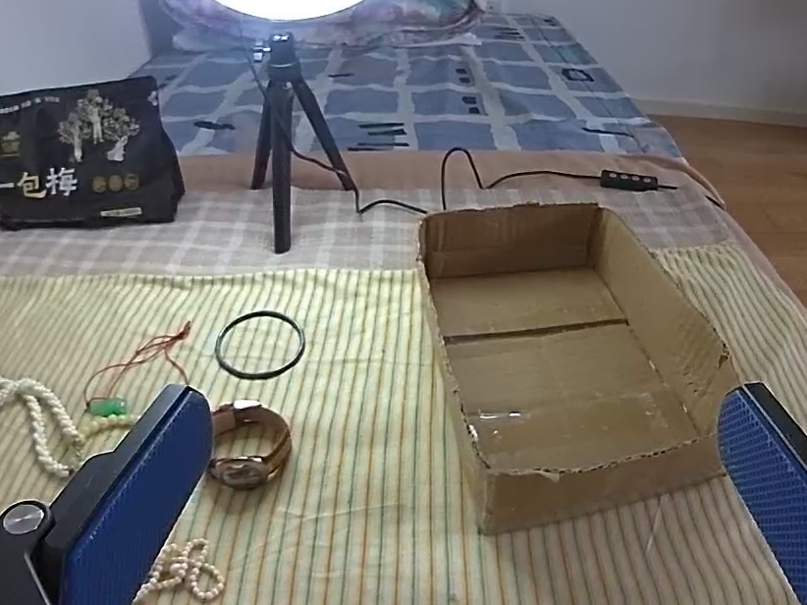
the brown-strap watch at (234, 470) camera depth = 31 centimeters
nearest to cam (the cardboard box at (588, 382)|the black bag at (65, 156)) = the cardboard box
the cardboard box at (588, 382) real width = 18 centimeters
